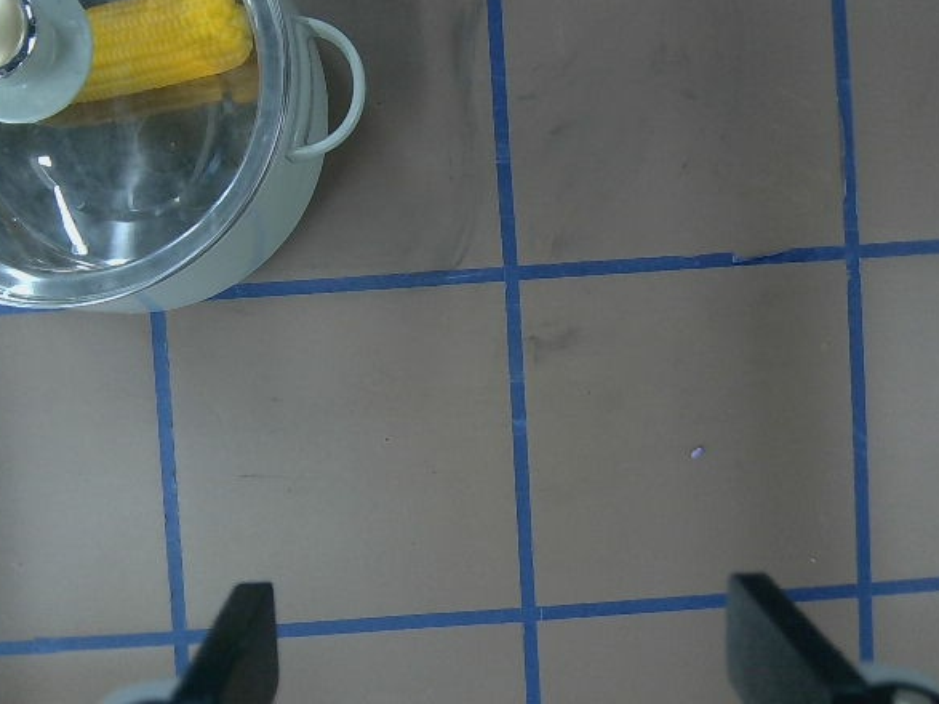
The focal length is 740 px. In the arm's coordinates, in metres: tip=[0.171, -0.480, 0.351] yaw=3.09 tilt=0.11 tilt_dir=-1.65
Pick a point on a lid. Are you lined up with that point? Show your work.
Lid: at (79, 207)
Spot straight below the gripper: (458, 413)
Offset right in the image: about -0.234 m
Offset up in the image: about 0.136 m
Image right, in the arm's axes = (cos(yaw), sin(yaw)) = (cos(3.09), sin(3.09)) = (-0.999, 0.052)
Image up, in the arm's axes = (-sin(yaw), cos(yaw)) = (-0.052, -0.999)
Move = offset right * image right + offset up * image up = -0.234 * (-0.999, 0.052) + 0.136 * (-0.052, -0.999) = (0.227, -0.148) m
Goal = tip + move = (0.171, -0.480) + (0.227, -0.148) = (0.398, -0.628) m
Distance to move = sqrt(0.227^2 + (-0.148)^2) = 0.271 m
Lined up (within 0.02 m)? 0.271 >= 0.02, so no
